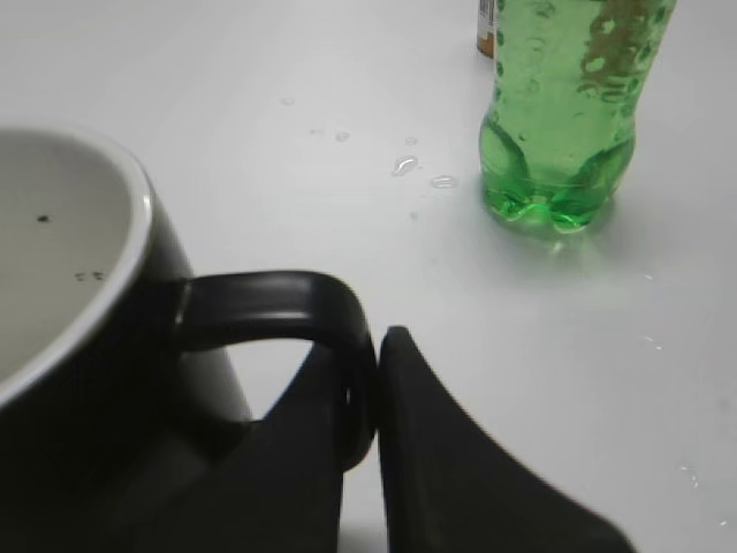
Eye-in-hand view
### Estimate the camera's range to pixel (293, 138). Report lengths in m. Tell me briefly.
In this image, the depth of pixel (293, 138) is roughly 0.316 metres.

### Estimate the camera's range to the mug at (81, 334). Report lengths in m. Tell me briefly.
In this image, the depth of the mug at (81, 334) is roughly 0.067 metres.

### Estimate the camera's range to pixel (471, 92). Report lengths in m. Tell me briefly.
In this image, the depth of pixel (471, 92) is roughly 0.333 metres.

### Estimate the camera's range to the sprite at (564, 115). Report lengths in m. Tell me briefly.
In this image, the depth of the sprite at (564, 115) is roughly 0.208 metres.

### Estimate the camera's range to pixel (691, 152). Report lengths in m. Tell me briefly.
In this image, the depth of pixel (691, 152) is roughly 0.273 metres.

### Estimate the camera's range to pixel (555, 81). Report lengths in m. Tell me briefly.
In this image, the depth of pixel (555, 81) is roughly 0.199 metres.

